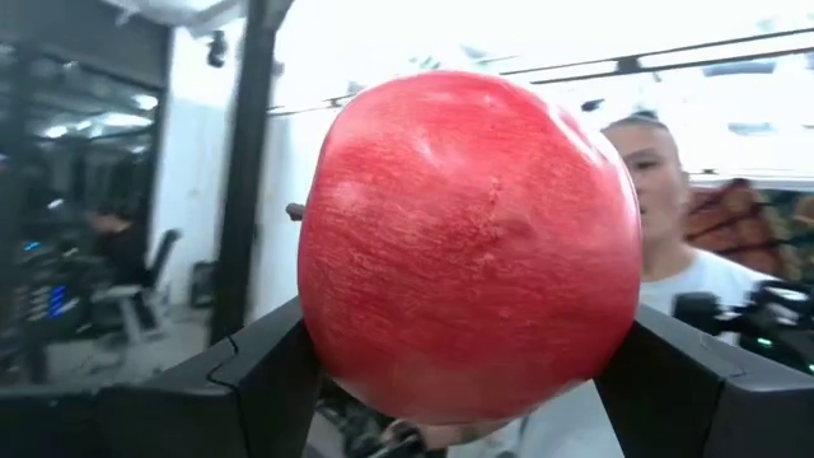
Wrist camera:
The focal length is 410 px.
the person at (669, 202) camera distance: 58.9 cm
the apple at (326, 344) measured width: 6.5 cm
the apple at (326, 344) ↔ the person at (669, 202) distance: 64.3 cm
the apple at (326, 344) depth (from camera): 8.1 cm
